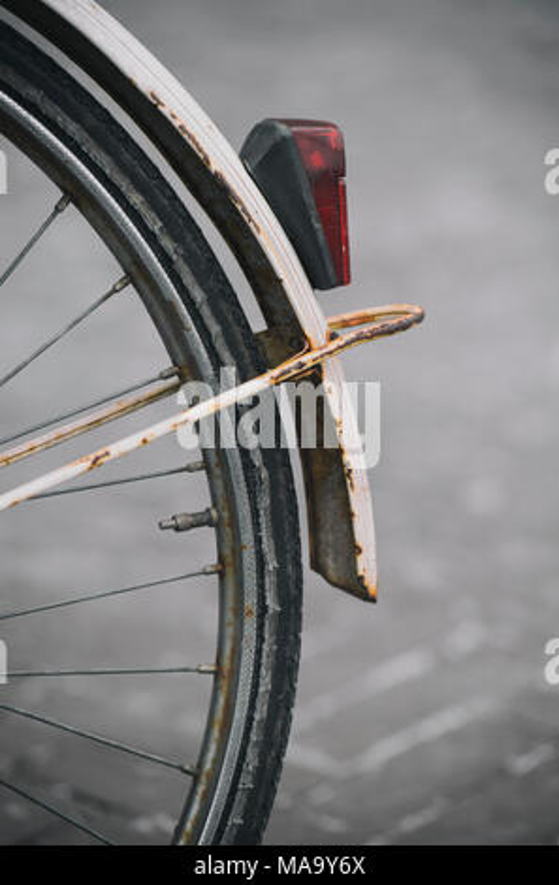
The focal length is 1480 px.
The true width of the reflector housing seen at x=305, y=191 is 0.04 metres.
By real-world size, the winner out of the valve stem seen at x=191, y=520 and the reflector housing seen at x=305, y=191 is the reflector housing.
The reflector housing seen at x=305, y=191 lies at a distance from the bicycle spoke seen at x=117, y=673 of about 0.31 metres.
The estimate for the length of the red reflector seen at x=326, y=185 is 0.09 metres.
